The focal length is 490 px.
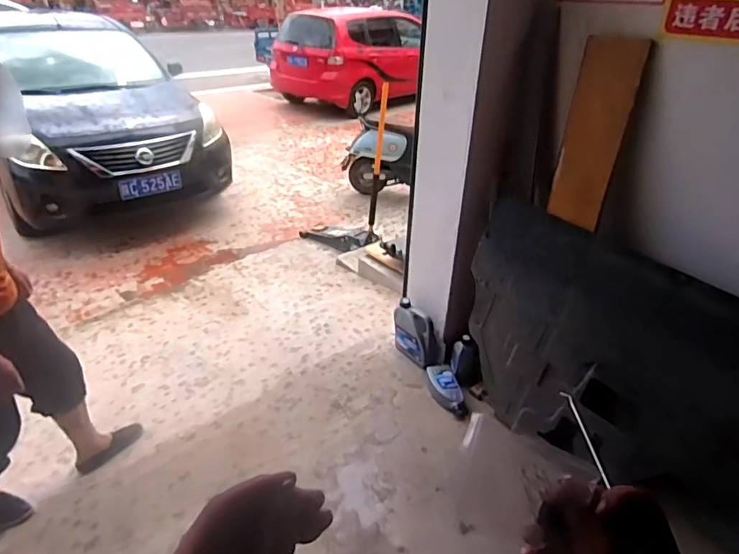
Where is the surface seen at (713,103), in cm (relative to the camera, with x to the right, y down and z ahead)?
(112.6, -57.0, 154.9)

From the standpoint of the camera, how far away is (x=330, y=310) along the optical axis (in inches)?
108.72

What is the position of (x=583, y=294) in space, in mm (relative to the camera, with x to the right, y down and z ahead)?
(764, 61, 1734)

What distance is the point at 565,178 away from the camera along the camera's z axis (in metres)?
1.730

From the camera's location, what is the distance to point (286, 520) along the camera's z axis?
303mm

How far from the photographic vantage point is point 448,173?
6.379ft

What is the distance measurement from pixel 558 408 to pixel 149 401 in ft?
5.641

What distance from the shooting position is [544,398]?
186.3 centimetres

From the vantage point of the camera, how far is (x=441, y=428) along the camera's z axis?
2095 millimetres

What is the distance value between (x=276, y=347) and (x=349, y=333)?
1.241 feet

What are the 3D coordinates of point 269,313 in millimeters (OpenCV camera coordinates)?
(-564, 201, 2795)

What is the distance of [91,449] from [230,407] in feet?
1.699

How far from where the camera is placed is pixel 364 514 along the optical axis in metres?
1.729

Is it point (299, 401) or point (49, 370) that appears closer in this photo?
point (49, 370)

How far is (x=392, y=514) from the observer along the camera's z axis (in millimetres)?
1718

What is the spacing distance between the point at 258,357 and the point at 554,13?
1956mm

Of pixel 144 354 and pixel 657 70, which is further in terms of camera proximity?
pixel 144 354

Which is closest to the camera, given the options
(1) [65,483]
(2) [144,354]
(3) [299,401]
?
(1) [65,483]

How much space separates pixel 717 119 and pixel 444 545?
1.653 m

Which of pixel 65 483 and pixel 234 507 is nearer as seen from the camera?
pixel 234 507

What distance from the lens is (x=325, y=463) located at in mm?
1888

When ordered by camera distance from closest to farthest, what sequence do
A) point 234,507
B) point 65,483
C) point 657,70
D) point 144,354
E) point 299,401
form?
point 234,507 → point 657,70 → point 65,483 → point 299,401 → point 144,354

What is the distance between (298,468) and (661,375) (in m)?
1.312
